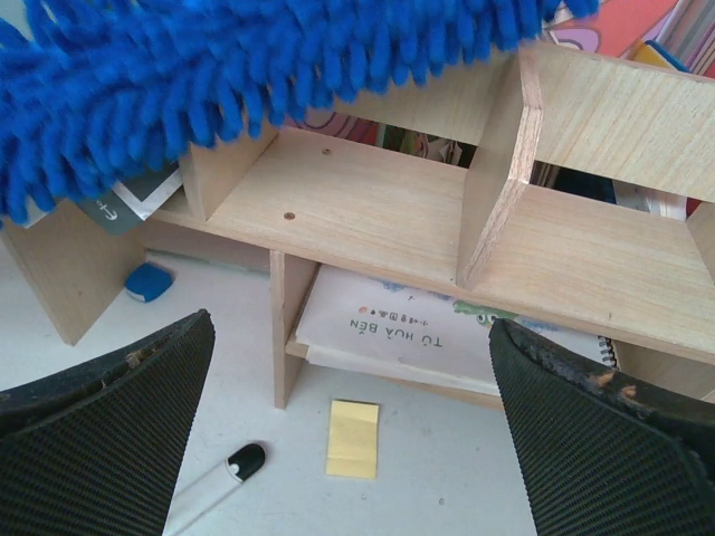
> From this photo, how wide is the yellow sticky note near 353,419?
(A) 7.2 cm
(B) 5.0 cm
(B)
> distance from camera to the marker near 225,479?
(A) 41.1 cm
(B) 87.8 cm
(A)
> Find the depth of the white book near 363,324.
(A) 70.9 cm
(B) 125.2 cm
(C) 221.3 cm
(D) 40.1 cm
(D)
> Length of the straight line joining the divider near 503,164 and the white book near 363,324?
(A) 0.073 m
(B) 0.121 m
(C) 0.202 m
(C)
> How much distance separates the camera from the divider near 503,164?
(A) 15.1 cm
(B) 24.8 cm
(B)
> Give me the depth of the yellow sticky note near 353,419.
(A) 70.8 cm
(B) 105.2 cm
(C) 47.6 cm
(C)
